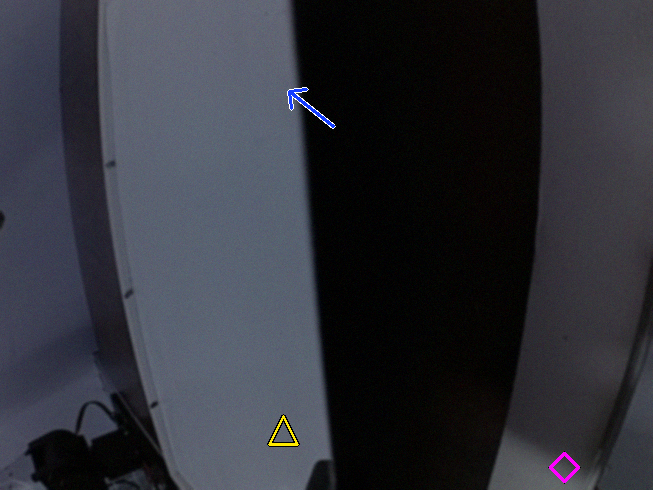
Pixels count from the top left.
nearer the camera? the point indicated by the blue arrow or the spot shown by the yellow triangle the point indicated by the blue arrow
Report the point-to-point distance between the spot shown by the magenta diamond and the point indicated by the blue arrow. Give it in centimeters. 13.2 centimeters
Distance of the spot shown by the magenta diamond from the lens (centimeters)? 8.5 centimeters
